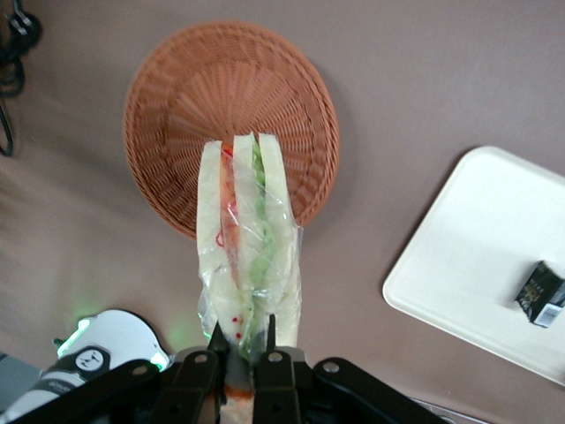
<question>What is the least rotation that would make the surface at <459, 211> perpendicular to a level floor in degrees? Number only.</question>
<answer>86</answer>
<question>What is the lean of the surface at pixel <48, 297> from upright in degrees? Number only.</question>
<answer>90</answer>
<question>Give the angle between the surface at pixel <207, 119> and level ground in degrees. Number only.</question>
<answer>1</answer>
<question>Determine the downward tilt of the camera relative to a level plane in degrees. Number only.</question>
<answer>68</answer>
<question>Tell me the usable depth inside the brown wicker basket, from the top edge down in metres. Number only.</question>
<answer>0.044</answer>
